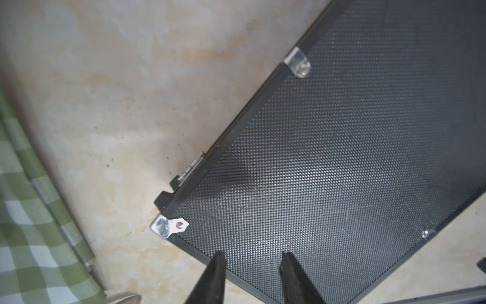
Right now, the hinge located at x=296, y=60 is 10.9 centimetres from the gripper tips.
Right now, the green checked cloth located at x=46, y=255 is 20.8 centimetres from the gripper tips.
